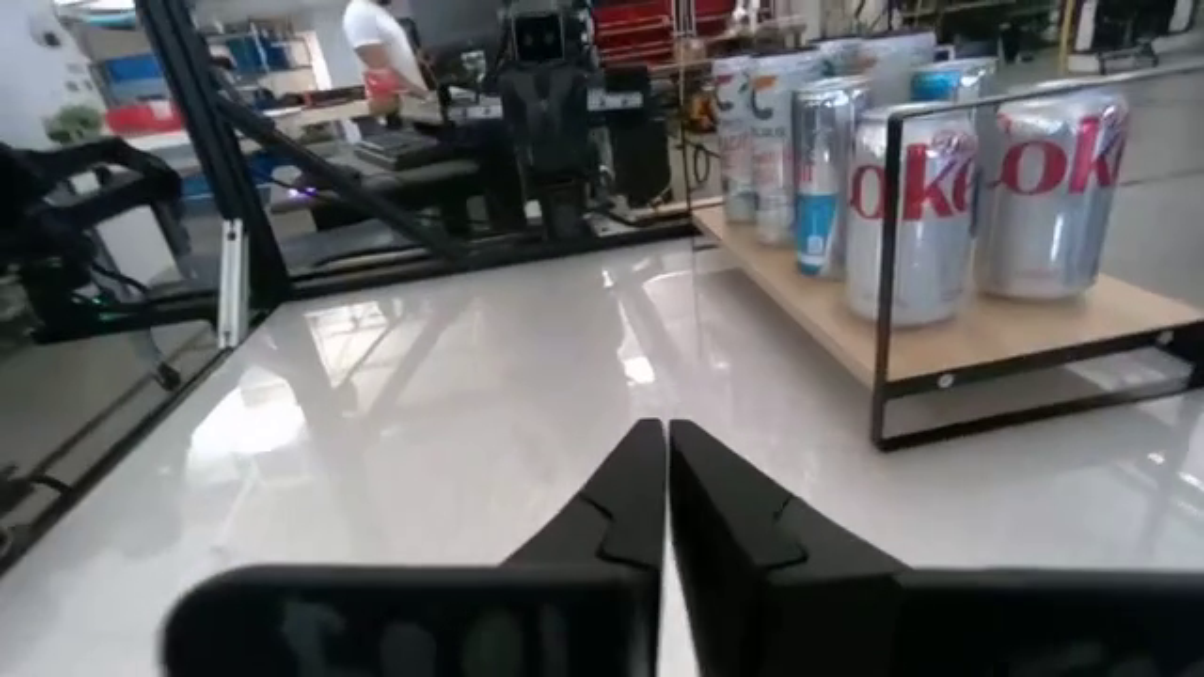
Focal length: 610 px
(1) If a vertical line swept across the image from left to right, which would it hit last: the canned beverage located at x=1063, y=130 or the can located at x=834, y=100?
Solution: The canned beverage
(2) Would a hand coming straight in from the right edge of the frame pass the can located at x=834, y=100's horizontal position before reaching the canned beverage located at x=1063, y=130's?
Solution: No
